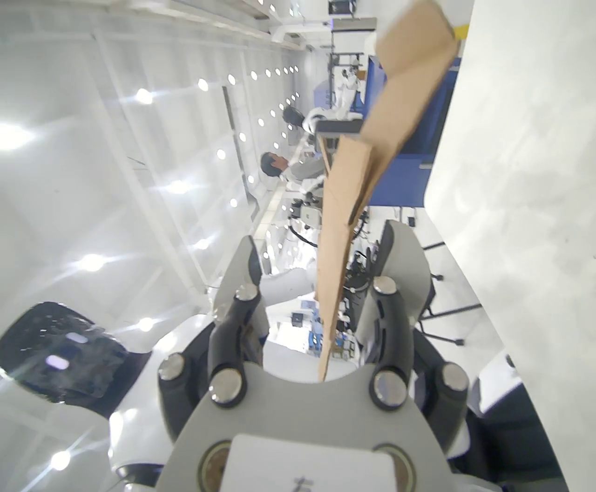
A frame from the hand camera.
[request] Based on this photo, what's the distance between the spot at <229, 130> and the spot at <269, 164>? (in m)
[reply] 4.313
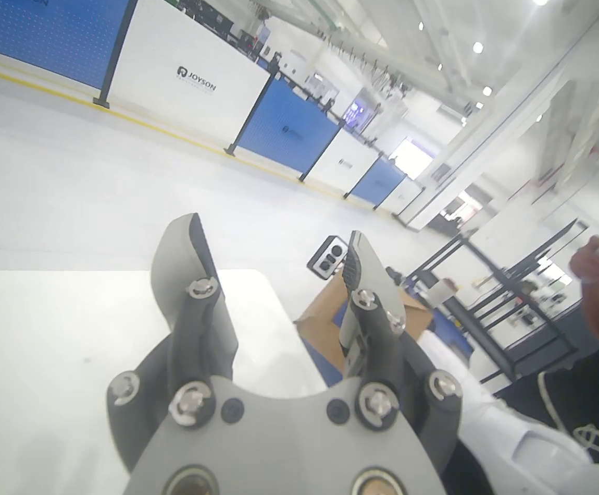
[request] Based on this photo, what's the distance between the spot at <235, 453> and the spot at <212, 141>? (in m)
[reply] 3.524
